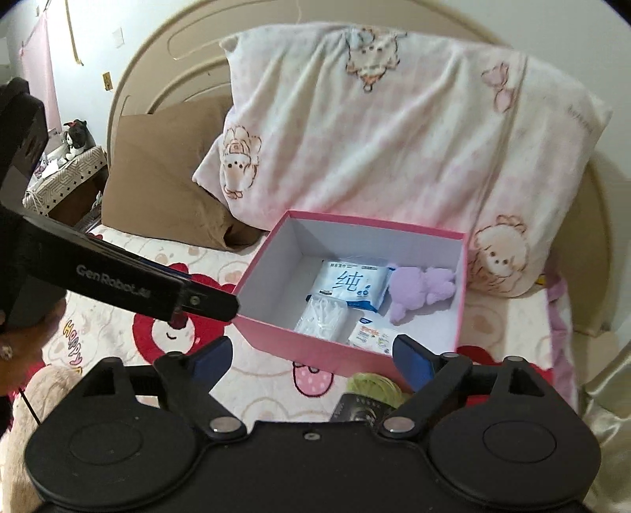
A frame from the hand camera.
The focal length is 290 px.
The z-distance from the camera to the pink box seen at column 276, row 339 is 36.5cm.
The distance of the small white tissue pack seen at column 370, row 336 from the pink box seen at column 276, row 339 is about 13.0cm.
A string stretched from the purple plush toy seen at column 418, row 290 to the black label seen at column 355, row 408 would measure 20.0cm.
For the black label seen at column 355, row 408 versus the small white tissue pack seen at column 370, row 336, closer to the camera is the black label.
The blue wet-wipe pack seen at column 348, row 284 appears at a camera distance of 45.9cm.
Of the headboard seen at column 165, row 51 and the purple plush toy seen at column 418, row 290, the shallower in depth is the purple plush toy.
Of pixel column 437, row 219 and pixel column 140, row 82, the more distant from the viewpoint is pixel column 140, row 82.
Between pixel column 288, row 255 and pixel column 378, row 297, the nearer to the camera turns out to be pixel column 378, row 297.
